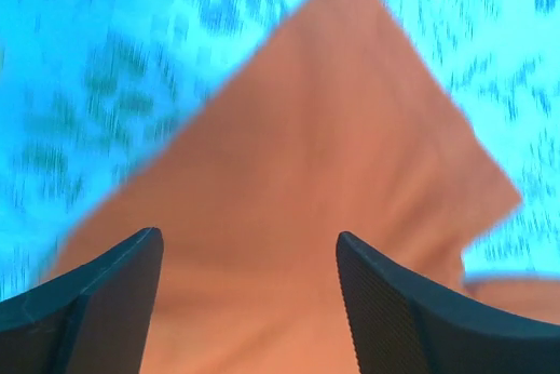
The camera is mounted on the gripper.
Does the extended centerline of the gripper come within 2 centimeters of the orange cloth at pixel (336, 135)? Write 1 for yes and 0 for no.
0
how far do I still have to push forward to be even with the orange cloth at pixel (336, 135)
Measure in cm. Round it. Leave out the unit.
7
